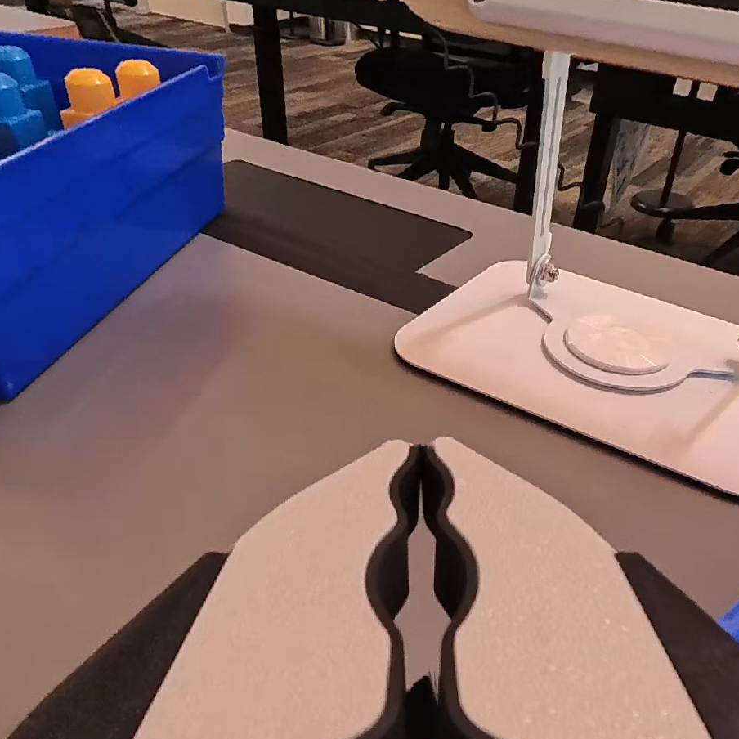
The range from the camera to the surface at x=333, y=543 is 3.7 inches.
The estimated depth of the surface at x=462, y=687 from the camera is 2.7 inches.
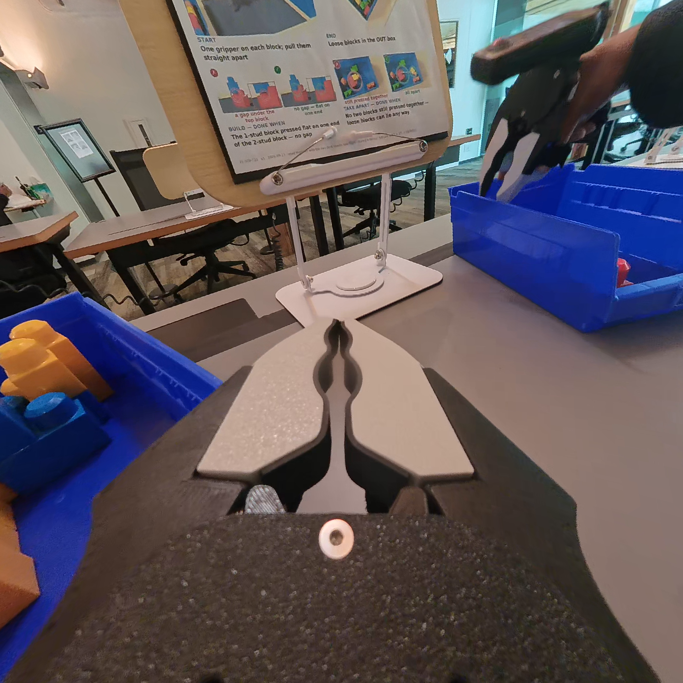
The range from the camera to the surface at x=362, y=194 is 93.8 inches.
The estimated depth of the surface at x=528, y=556 from the camera is 2.0 inches.
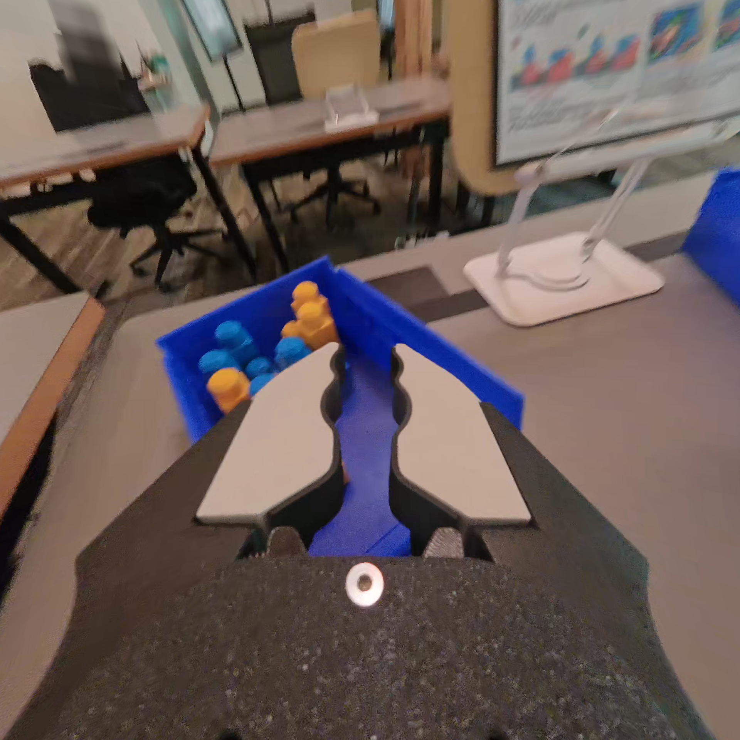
The range from the camera to the surface at x=257, y=46 is 69.2 inches.
The estimated depth of the surface at x=404, y=405 from the camera is 3.7 inches.
